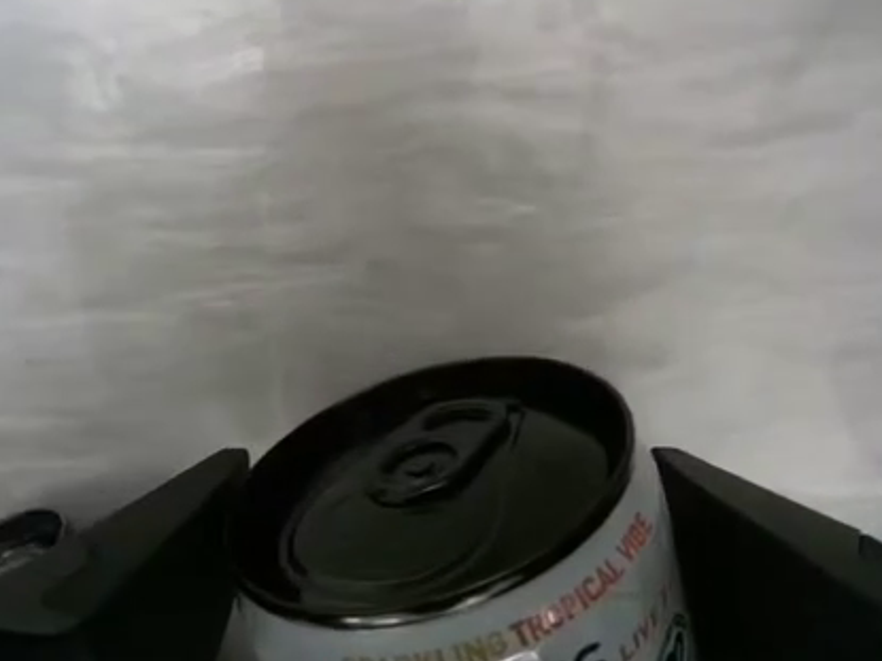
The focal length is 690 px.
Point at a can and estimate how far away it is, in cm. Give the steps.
Pixel: (453, 534)
Edge pixels: (230, 545), (670, 545)
Size in pixels = 670 − 230 = 440 px
Actual size ≈ 5.2 cm
Depth = focal length × actual size ÷ size in pixels = 690 × 5.2 ÷ 440 = 8.2 cm
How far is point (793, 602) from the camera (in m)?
0.069
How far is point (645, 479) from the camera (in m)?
0.078
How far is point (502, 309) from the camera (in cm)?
11.3
